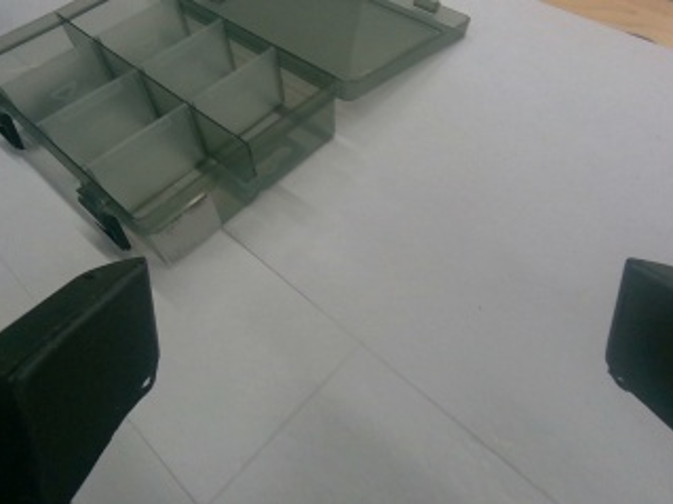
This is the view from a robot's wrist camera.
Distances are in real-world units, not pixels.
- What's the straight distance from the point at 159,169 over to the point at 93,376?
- Straight line: 204 mm.
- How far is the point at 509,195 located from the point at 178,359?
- Approximately 192 mm.
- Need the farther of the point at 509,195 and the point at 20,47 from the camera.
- That's the point at 20,47.
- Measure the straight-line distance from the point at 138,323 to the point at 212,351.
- ~137 mm
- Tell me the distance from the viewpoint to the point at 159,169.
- The camera is 253 mm from the point at 159,169.
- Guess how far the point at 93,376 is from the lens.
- That's 70 mm.
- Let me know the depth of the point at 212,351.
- The camera is 212 mm from the point at 212,351.
